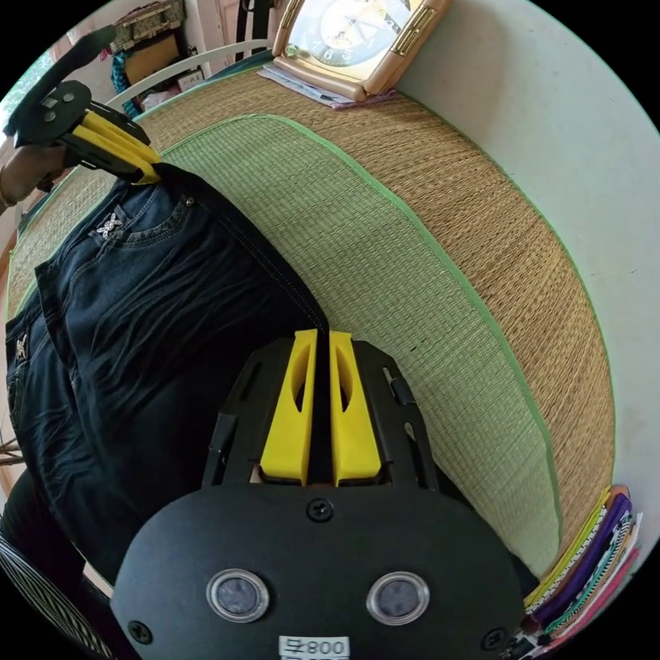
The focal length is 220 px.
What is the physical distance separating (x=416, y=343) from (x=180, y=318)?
0.602 ft

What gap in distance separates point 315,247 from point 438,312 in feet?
0.380

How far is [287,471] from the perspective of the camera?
0.184 feet

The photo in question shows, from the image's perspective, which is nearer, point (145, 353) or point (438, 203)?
point (145, 353)

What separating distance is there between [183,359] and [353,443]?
14.3 cm

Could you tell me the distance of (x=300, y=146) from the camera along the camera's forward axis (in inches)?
8.05

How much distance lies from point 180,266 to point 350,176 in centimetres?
18.3

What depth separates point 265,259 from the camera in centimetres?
16.4

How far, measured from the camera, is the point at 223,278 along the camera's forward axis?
0.156 metres

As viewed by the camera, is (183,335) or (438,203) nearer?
(183,335)

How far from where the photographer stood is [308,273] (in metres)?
0.172

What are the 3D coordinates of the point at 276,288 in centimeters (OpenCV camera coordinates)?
(-3.9, -3.1, 16.0)

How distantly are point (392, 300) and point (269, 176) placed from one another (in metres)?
0.172

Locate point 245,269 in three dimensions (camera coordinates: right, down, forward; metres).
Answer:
(-0.064, -0.047, 0.160)

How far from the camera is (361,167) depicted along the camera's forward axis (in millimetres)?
203

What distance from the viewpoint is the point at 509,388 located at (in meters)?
0.167

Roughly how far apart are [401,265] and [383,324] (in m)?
0.056

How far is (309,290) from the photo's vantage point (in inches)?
6.65

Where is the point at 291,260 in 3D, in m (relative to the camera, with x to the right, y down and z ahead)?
(-0.030, -0.056, 0.173)

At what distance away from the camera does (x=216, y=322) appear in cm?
15.0

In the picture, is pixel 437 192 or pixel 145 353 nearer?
pixel 145 353
